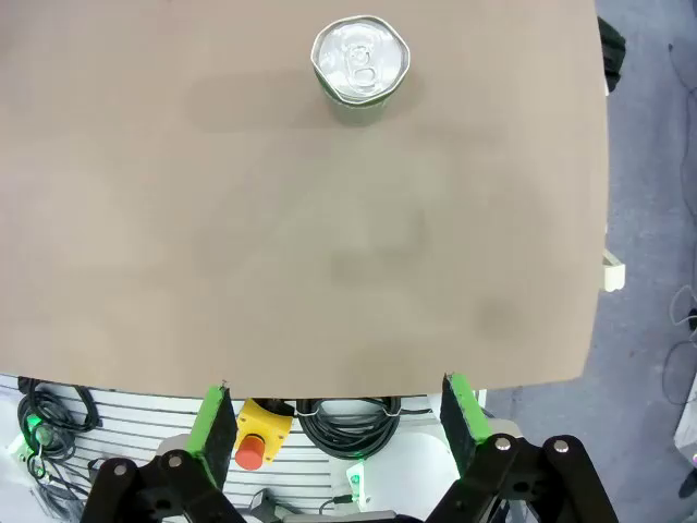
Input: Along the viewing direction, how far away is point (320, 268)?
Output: 14.0 inches
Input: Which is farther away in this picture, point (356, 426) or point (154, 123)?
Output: point (356, 426)
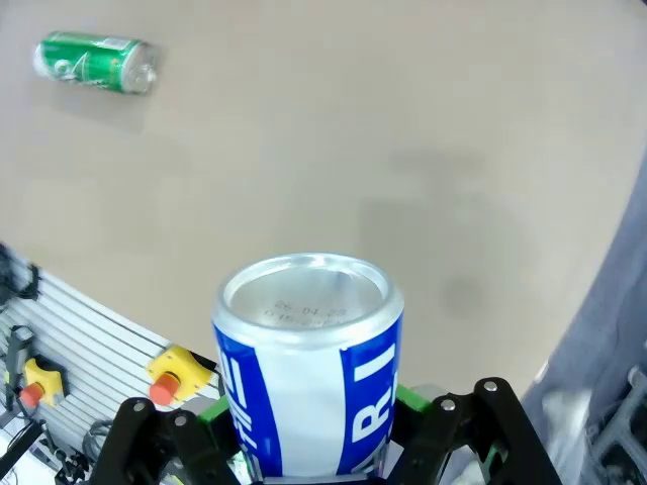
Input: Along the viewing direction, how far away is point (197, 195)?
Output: 12.7 inches
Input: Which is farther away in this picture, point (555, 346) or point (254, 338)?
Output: point (555, 346)
